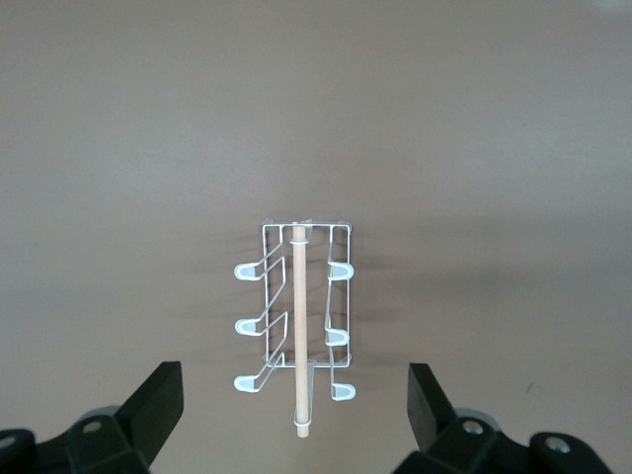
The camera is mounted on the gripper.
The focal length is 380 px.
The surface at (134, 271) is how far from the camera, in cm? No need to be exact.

Its depth is about 60cm.

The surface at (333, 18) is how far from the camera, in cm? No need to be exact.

Its depth is about 55cm.

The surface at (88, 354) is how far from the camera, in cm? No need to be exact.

Its depth is about 62cm.

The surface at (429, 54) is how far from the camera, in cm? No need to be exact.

Its depth is about 55cm.

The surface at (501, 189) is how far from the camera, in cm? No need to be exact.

Its depth is about 57cm.

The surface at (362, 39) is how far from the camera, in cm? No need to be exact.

Its depth is about 55cm.

